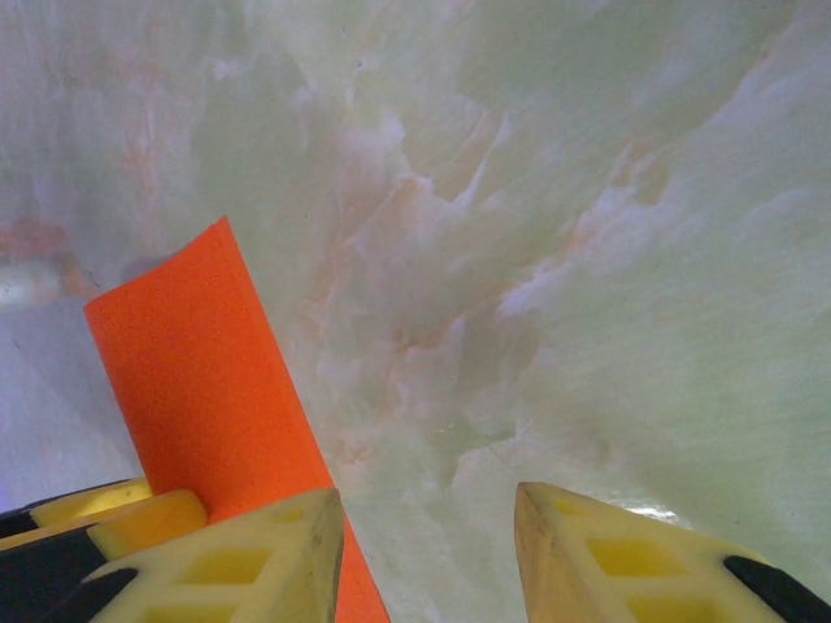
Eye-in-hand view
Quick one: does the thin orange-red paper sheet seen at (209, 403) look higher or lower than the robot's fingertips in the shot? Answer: higher
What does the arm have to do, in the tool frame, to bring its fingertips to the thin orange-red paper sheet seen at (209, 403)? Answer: left 8.0cm, down 3.7cm and forward 8.7cm
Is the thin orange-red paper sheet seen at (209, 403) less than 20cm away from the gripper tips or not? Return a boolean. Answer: true
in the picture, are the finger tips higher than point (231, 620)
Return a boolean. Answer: true
